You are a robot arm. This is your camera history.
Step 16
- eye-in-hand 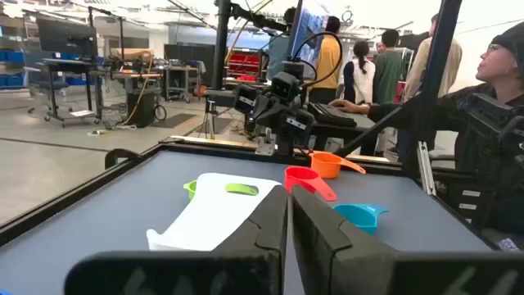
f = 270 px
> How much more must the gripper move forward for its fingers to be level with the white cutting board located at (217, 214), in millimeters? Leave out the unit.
265
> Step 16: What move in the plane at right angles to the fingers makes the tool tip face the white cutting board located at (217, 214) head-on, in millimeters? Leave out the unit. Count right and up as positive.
[-85, -185]
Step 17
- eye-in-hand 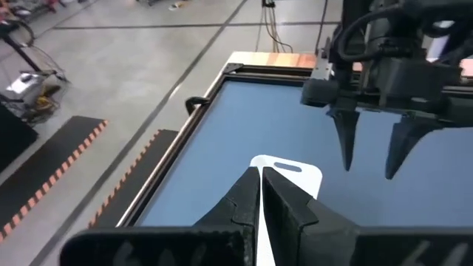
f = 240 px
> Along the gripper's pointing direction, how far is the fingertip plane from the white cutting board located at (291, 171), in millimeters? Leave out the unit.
334
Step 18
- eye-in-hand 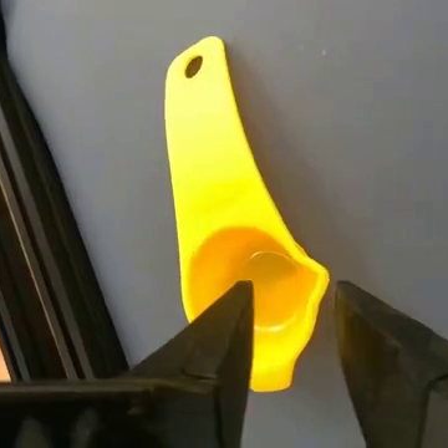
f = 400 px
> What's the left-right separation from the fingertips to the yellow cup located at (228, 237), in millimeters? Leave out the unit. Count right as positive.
-21
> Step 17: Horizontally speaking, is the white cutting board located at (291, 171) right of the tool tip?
Yes.
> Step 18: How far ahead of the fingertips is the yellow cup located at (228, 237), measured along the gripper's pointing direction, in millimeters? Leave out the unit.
40
